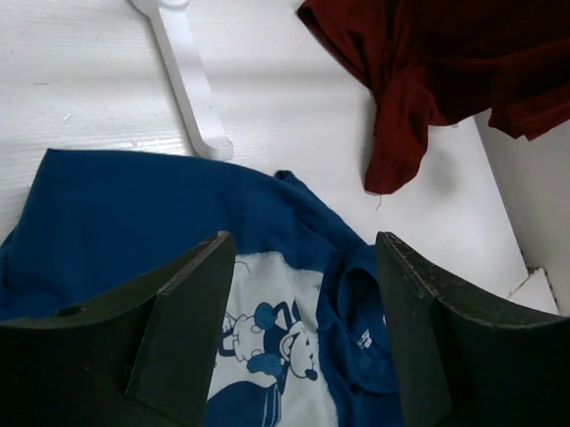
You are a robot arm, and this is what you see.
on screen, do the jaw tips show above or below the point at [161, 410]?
above
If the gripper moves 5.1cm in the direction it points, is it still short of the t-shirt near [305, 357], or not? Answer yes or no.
no
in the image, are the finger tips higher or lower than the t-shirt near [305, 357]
higher
